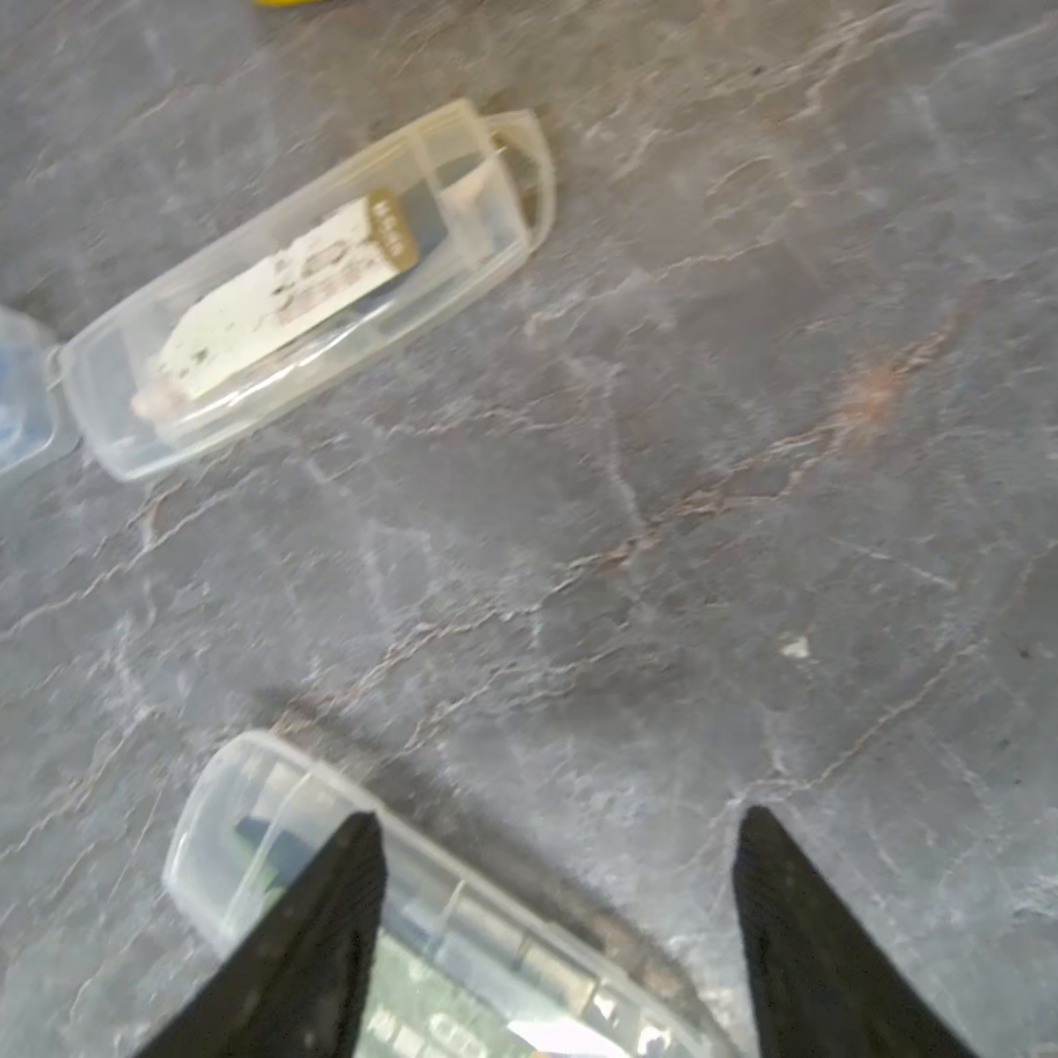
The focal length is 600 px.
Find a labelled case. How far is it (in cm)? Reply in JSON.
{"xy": [460, 167], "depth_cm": 15.3}
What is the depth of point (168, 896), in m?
0.16
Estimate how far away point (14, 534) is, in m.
0.18
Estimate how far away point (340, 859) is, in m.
0.09
